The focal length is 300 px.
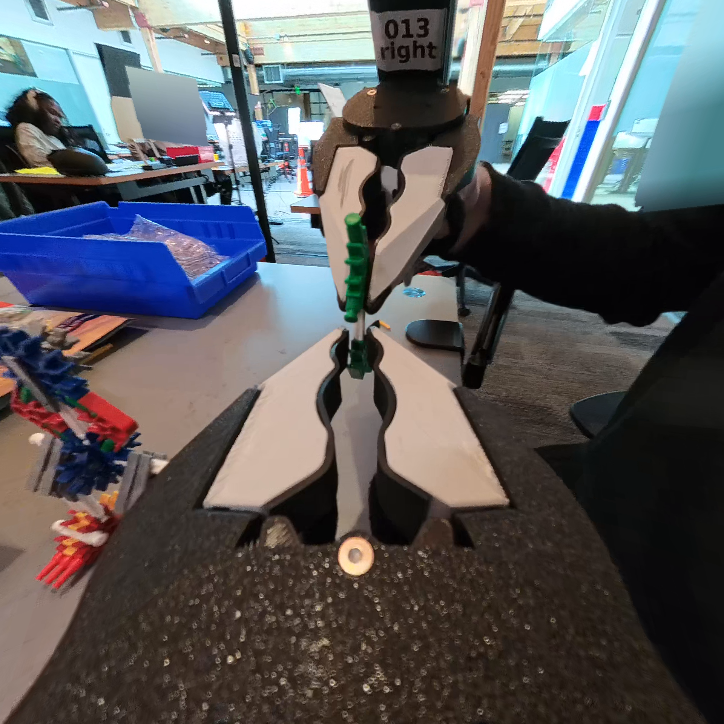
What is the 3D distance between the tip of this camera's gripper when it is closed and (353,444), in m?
0.123

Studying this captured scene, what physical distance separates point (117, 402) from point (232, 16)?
4.732ft

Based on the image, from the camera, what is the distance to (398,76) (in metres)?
0.188

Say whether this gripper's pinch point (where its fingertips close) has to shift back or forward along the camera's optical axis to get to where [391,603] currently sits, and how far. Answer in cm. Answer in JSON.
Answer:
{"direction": "back", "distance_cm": 10.6}

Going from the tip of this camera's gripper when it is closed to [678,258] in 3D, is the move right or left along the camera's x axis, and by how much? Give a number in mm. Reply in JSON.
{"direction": "right", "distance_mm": 289}

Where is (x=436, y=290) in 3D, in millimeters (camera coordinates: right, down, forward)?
(118, -113, 482)

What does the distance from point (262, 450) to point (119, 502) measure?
0.140 m

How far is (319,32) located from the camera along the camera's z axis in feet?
16.261

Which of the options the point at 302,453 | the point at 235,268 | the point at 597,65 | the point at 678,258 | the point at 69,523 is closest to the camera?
the point at 302,453

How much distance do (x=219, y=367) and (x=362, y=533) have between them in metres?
0.226

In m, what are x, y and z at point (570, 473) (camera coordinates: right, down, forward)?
(0.206, 0.110, 0.299)

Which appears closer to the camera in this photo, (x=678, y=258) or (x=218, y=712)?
(x=218, y=712)

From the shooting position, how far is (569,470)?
305mm

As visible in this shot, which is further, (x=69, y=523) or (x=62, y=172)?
(x=62, y=172)

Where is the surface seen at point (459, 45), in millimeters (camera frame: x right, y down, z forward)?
(1466, -4756, 4569)

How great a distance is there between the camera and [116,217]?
0.540 m

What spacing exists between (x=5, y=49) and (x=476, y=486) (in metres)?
7.662

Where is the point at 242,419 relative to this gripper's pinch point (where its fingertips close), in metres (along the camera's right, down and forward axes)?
(-0.033, 0.031, -0.068)

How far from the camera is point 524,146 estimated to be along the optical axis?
1.471 m

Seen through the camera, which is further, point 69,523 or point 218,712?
point 69,523

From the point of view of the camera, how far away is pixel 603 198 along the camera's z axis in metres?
3.386

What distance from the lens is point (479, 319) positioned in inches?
76.06

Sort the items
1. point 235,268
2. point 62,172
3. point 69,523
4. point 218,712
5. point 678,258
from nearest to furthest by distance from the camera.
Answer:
point 218,712 < point 69,523 < point 678,258 < point 235,268 < point 62,172

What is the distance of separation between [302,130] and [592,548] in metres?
6.243

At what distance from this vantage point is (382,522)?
0.194 m

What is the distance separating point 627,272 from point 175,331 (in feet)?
1.634

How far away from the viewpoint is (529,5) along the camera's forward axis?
4.531 meters
